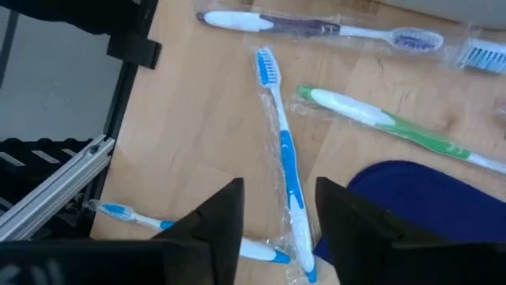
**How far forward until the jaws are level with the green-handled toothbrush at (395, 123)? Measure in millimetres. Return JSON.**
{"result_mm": 77}

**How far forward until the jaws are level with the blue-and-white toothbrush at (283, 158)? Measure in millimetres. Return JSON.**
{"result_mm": 89}

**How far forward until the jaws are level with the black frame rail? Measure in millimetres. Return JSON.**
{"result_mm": 158}

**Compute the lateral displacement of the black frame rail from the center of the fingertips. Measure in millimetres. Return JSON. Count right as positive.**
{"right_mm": -139}

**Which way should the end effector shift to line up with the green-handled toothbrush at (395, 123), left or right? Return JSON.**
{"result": "right"}

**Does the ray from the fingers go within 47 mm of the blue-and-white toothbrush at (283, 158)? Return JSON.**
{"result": true}

